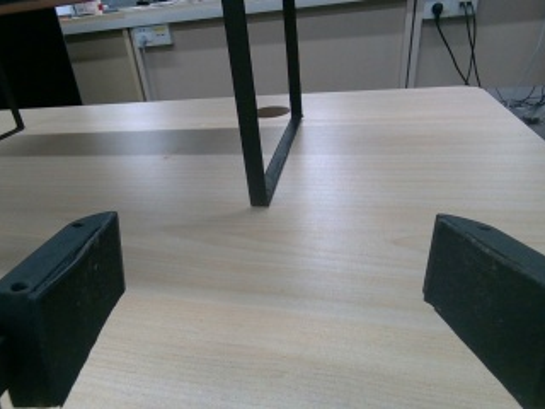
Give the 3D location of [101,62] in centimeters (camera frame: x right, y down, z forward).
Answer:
(-78.6, -65.4, 162.9)

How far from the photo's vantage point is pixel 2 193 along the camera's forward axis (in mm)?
393

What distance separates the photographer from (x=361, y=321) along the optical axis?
0.691ft

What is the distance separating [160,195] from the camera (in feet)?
1.193

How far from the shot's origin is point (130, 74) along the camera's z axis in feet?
5.328

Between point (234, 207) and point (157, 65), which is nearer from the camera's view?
point (234, 207)

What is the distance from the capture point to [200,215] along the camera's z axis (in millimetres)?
323

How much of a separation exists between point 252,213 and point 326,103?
35.1 centimetres

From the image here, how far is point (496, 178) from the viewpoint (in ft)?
1.143

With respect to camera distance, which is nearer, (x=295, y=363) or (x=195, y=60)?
(x=295, y=363)

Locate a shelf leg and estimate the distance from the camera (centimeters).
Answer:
(247, 111), 29.2 centimeters

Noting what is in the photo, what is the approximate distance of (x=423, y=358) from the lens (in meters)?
0.189

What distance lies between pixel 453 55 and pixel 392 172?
113.6 centimetres

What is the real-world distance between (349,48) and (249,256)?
4.011 ft

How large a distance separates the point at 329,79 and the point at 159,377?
1.339 meters

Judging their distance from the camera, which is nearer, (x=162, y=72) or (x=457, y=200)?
(x=457, y=200)

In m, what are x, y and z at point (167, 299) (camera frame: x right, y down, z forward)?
(-0.068, 0.061, 0.233)

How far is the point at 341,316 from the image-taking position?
0.214m
